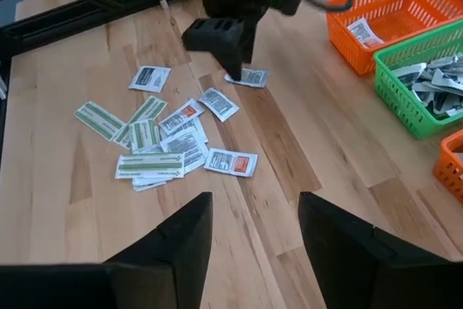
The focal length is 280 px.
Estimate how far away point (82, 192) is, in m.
0.36
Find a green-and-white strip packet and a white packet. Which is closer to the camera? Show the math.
Green-and-white strip packet: at (105, 124), depth ~ 40.7 cm
White packet: at (229, 162), depth ~ 34.7 cm
Compare the depths: 34.7 < 40.7
Closer: white packet
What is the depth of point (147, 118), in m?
0.40
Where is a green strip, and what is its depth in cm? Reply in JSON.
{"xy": [80, 116], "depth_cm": 42.2}
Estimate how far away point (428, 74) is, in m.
0.32
